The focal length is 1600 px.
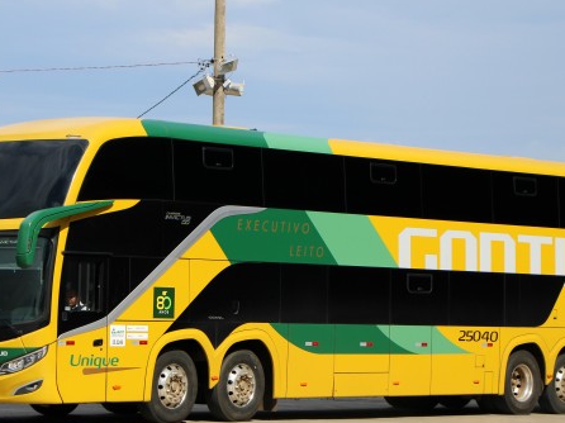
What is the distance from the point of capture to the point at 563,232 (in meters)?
27.2

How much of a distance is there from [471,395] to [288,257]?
481 cm

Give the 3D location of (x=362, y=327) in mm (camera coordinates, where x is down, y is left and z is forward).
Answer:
(1764, -1224, 24287)

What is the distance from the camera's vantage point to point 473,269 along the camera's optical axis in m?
25.8

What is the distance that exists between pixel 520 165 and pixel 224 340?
6.74 m

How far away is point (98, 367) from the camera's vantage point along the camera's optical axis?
21.1 m

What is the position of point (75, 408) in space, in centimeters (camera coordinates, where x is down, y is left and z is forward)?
(304, 320, 2457)

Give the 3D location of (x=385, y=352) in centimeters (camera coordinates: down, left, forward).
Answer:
(218, -159, 2459)

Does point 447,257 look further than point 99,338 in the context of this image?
Yes

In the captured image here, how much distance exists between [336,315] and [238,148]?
308cm

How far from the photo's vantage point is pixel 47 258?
2064 centimetres

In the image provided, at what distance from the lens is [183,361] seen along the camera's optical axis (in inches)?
875

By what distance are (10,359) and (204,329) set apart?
3.03 metres

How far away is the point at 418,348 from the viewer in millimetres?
25060

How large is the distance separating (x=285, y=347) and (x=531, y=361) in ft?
18.3

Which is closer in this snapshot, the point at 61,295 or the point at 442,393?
the point at 61,295

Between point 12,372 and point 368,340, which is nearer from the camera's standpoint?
point 12,372

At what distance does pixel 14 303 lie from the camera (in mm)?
20698

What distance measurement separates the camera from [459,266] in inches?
1007

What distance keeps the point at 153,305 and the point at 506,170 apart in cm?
735

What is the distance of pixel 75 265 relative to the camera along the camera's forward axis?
20957mm
